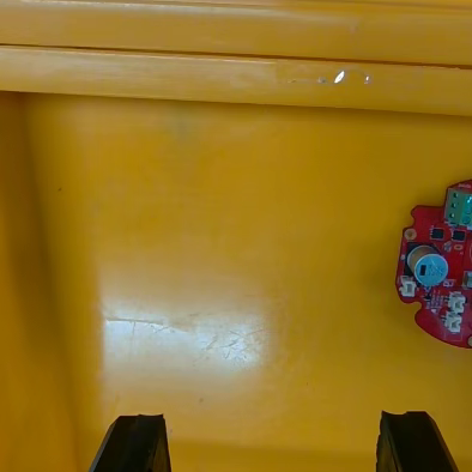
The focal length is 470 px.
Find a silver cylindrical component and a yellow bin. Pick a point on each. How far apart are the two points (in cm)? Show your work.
Silver cylindrical component: at (428, 267), depth ≈ 22.3 cm
Yellow bin: at (216, 123), depth ≈ 22.9 cm
Difference across the image ≈ 12.3 cm
Depth difference = 22.9 − 22.3 = 0.6 cm
Distance = √(difference across the image² + depth difference²) = √(12.3² + 0.6²) = 12.3 cm
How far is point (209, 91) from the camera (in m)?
0.160
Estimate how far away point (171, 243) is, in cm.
25.4
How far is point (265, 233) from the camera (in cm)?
24.9
